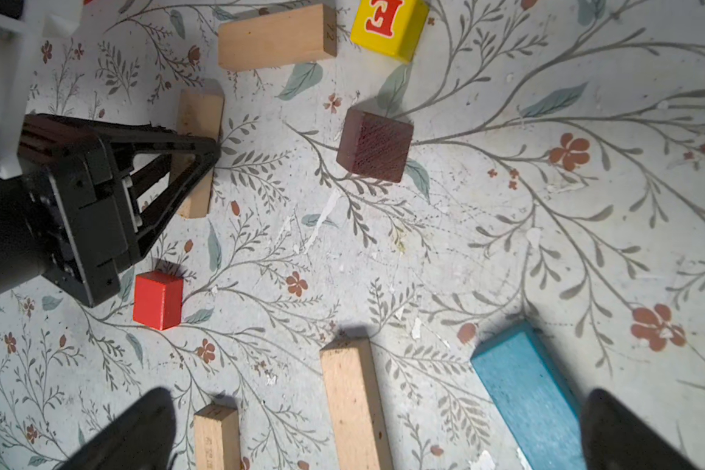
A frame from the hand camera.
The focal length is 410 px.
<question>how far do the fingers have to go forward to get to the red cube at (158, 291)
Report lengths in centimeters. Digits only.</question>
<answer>15.2</answer>
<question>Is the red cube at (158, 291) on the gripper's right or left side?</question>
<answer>left</answer>
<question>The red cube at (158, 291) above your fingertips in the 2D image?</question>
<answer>yes</answer>
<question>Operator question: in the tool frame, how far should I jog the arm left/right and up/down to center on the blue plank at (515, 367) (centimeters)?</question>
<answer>right by 6.2; down by 6.3</answer>
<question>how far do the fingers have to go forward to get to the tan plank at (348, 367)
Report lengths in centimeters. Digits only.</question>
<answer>8.9</answer>
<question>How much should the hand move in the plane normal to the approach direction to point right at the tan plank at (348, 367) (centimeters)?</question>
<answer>left by 1.4; down by 9.2</answer>
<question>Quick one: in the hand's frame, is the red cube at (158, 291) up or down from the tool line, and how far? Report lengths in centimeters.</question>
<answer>down by 9.8</answer>
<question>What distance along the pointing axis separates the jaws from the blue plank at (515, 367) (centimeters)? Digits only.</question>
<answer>6.3</answer>
